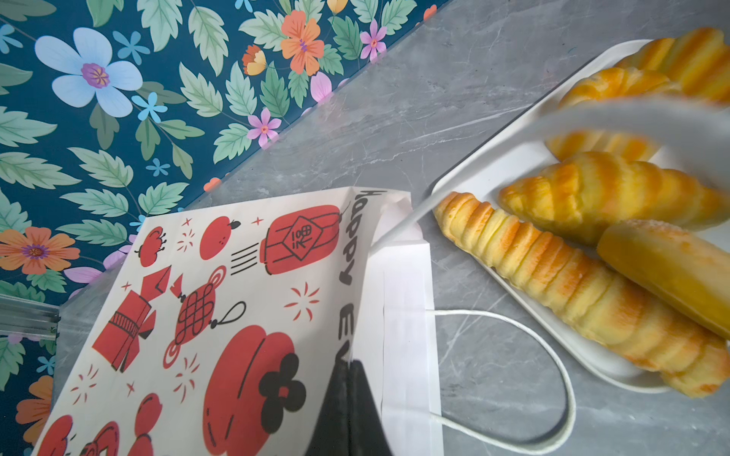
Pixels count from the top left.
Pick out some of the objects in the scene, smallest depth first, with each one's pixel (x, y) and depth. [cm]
1. yellow oblong bread: [615, 315]; 16.9 cm
2. spiral bread roll: [606, 308]; 17.2 cm
3. yellow oblong bread: [597, 279]; 17.9 cm
4. yellow oblong bread: [556, 296]; 18.9 cm
5. yellow oblong bread: [558, 254]; 19.5 cm
6. yellow oblong bread: [528, 264]; 20.0 cm
7. yellow croissant: [576, 198]; 20.3 cm
8. yellow oblong bread: [525, 237]; 20.6 cm
9. yellow croissant: [613, 83]; 23.4 cm
10. white tray: [527, 159]; 27.4 cm

